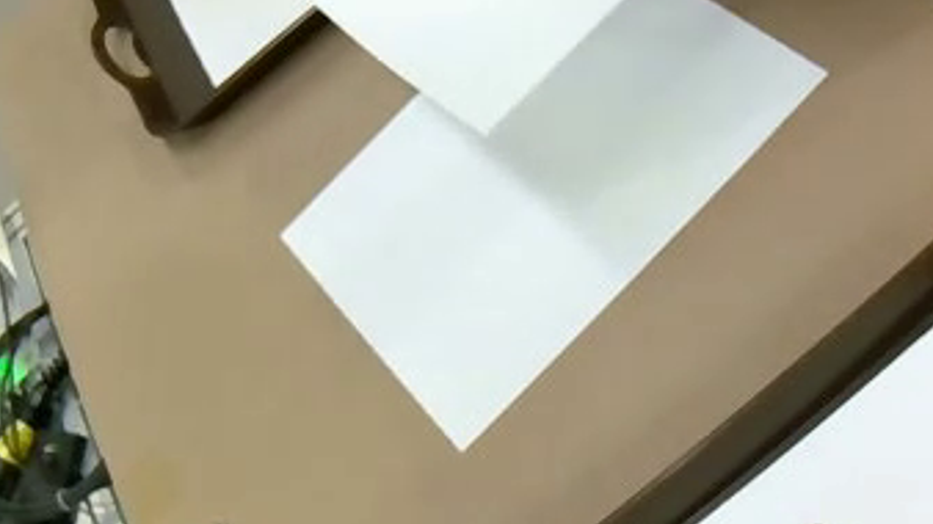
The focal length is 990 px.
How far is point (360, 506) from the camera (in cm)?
54.9
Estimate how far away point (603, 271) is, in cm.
54.6
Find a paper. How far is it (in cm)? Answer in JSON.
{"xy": [470, 252], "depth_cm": 58.5}
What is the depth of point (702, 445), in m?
0.46
